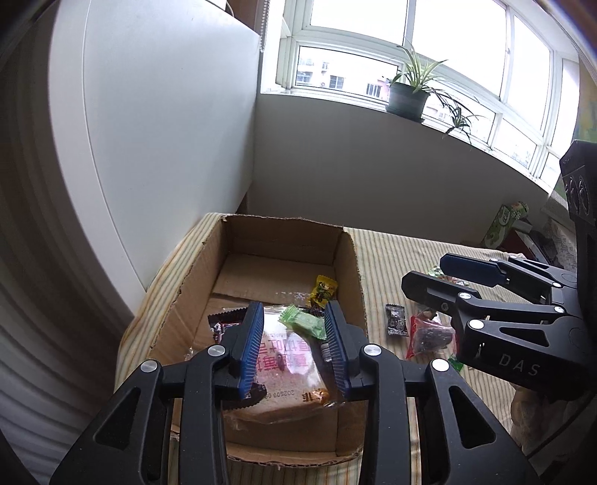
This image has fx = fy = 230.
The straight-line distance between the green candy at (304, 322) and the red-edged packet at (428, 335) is 6 inches.
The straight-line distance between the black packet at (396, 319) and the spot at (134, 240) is 13 inches.
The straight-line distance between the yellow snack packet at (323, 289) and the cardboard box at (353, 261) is 2 inches.
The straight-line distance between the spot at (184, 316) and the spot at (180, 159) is 9 inches.
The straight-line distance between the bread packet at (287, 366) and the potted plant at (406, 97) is 31 inches.
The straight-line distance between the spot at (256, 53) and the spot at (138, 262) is 25 inches.
